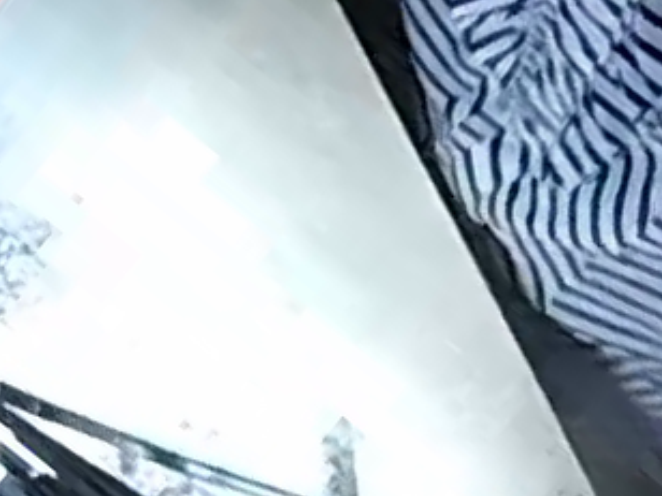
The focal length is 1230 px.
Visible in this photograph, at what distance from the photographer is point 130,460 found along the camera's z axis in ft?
1.04

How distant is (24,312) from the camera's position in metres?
0.34

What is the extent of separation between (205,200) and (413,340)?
70 mm

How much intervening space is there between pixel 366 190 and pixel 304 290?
0.04 metres

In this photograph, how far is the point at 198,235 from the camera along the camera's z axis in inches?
13.48

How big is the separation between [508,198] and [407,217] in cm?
2.9

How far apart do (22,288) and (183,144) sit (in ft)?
0.20

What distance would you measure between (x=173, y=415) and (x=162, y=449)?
0.01 metres

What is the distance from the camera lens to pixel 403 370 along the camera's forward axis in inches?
13.15

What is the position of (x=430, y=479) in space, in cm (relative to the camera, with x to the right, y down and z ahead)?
(2.6, 6.1, 32.3)

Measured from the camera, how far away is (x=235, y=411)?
1.071ft

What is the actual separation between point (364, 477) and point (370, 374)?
0.03 m

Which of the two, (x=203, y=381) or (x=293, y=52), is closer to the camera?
(x=203, y=381)

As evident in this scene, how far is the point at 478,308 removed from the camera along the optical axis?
34.1cm

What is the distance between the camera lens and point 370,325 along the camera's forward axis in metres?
0.34

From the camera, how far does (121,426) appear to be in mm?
324

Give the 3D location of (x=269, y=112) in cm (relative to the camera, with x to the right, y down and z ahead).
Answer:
(-1.8, -3.8, 35.5)

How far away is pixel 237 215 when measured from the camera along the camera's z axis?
0.34 meters

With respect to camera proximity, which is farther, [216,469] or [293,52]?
[293,52]

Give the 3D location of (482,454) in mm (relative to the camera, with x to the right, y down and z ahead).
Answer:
(40, 55, 326)
